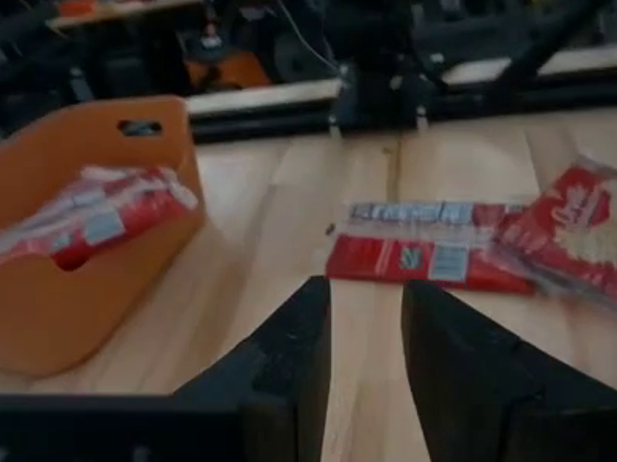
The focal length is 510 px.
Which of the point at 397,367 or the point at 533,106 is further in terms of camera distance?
the point at 533,106

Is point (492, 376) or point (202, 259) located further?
point (202, 259)

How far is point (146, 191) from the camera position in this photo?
0.445 meters

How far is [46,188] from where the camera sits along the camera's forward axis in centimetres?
55.5

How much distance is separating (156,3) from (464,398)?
3.429 m

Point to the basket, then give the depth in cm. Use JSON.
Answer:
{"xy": [10, 281], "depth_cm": 34.9}

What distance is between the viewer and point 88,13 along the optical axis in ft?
10.252

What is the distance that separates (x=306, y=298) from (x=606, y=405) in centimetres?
5.0

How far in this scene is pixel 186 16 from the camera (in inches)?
123.42

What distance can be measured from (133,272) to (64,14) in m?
3.344

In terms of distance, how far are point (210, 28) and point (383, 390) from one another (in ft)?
10.488

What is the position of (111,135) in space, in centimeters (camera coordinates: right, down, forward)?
(-22.2, -10.9, 57.4)

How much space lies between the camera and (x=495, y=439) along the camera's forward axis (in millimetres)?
62

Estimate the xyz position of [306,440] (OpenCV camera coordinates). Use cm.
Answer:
(0.0, 3.0, 7.3)

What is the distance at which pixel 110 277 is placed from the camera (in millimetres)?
431

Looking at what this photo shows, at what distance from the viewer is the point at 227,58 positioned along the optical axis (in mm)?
3154

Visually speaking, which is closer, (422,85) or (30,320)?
(30,320)

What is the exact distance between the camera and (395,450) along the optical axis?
306 mm

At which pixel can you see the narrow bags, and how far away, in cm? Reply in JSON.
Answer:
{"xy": [425, 242], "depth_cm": 44.7}
